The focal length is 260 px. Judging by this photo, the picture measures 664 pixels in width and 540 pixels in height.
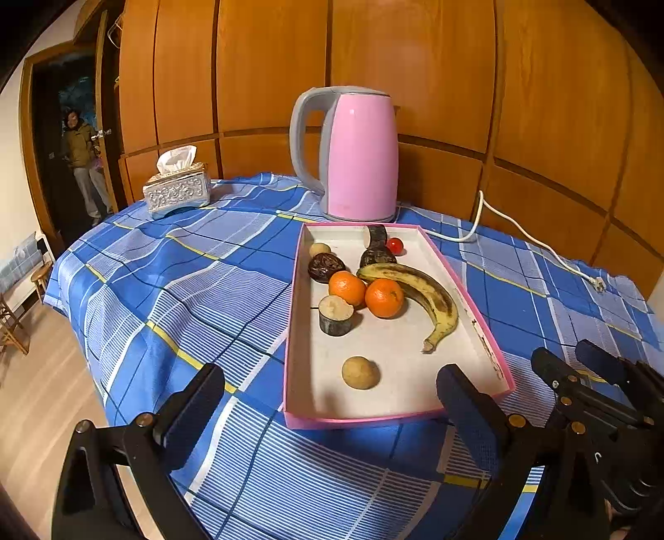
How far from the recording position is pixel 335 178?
39.1cm

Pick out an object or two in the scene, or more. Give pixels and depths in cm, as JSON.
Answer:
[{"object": "kettle", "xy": [356, 158], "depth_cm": 36.1}, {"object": "pink tray", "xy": [292, 332], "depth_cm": 22.1}, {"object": "cut stub", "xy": [335, 315], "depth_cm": 23.3}, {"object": "small round fruit", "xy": [361, 372], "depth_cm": 18.5}, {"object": "tissue box", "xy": [178, 189], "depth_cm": 49.3}, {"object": "worktop", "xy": [199, 283], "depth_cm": 30.2}]

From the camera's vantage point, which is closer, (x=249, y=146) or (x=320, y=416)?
(x=320, y=416)

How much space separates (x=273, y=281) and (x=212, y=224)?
0.25 metres

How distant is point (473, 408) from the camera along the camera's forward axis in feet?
0.24

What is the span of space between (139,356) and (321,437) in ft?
0.68

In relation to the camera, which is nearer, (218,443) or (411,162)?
(218,443)

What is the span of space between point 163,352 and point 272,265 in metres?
0.19

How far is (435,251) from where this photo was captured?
0.33 meters

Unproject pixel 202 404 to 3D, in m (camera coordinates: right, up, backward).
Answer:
(-0.048, -0.044, -0.081)

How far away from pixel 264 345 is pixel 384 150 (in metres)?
0.34

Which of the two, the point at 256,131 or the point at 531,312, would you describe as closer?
the point at 531,312

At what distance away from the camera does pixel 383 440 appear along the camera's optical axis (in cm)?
16.4

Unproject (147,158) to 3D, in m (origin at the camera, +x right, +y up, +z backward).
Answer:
(-0.805, 0.579, -0.803)

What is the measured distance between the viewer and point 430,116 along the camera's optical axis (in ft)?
1.38

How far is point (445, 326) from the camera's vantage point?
234mm

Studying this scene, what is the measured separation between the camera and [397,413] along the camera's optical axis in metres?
0.18

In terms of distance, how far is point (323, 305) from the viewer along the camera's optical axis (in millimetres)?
240
